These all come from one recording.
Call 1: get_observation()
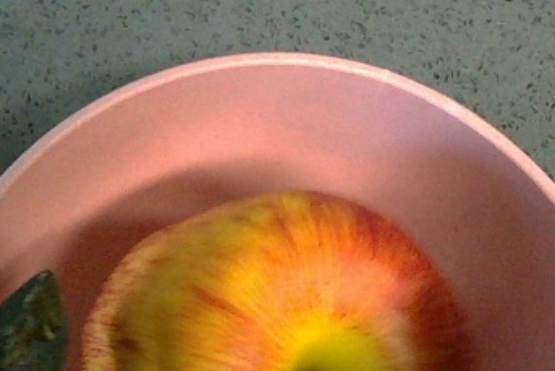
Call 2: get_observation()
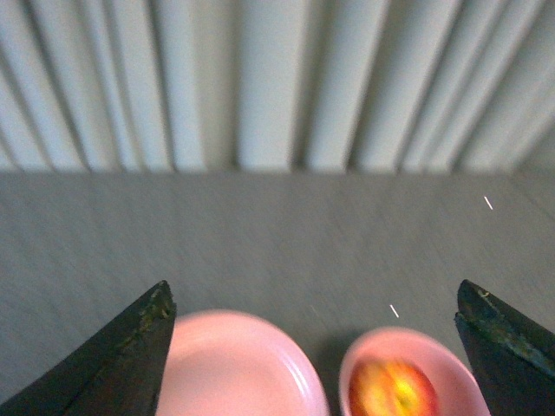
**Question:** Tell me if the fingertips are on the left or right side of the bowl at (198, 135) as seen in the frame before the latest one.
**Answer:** Right.

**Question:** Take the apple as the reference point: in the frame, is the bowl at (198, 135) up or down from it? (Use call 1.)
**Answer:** Up.

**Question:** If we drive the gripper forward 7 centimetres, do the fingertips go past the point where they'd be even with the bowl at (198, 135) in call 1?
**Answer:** Yes.

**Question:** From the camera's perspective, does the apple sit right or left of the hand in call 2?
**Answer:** Right.

